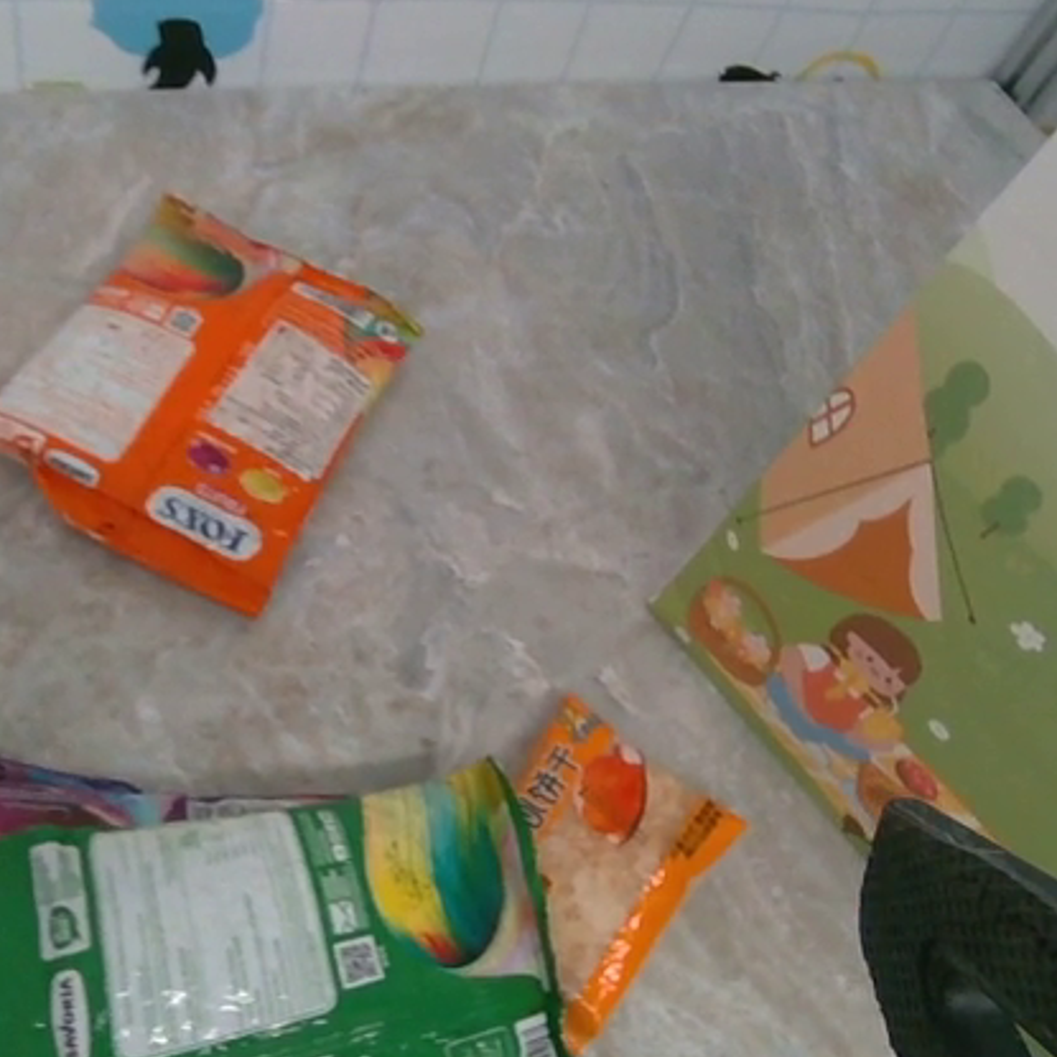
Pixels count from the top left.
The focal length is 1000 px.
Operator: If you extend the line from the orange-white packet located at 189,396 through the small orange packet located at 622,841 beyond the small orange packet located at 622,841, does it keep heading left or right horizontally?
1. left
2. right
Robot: 2
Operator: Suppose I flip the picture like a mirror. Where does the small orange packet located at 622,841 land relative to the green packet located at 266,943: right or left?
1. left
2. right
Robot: 1
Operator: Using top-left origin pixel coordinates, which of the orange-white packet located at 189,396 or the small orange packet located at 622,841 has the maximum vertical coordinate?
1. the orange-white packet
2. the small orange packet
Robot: 2
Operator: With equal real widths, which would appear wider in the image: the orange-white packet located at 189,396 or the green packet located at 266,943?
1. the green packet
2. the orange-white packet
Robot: 1
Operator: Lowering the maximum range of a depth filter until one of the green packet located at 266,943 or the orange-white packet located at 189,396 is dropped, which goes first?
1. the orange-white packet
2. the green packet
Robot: 1
